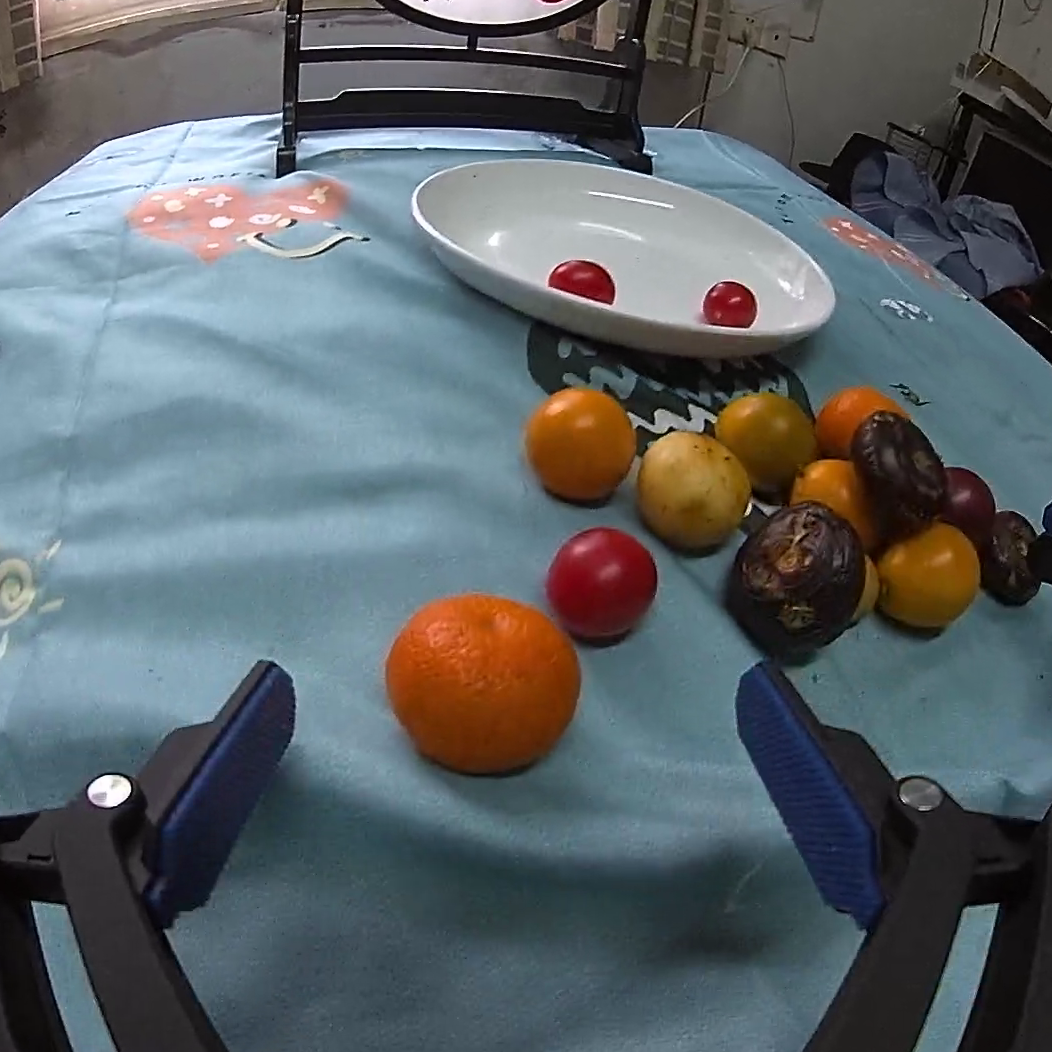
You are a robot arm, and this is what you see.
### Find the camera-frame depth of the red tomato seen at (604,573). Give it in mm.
about 162 mm

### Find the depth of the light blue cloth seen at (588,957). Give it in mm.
about 107 mm

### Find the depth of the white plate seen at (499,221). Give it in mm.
about 376 mm

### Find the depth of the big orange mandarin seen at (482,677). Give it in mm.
about 124 mm

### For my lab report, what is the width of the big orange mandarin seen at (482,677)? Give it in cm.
about 4.3 cm

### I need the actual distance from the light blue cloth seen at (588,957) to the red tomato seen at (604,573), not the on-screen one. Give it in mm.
about 98 mm

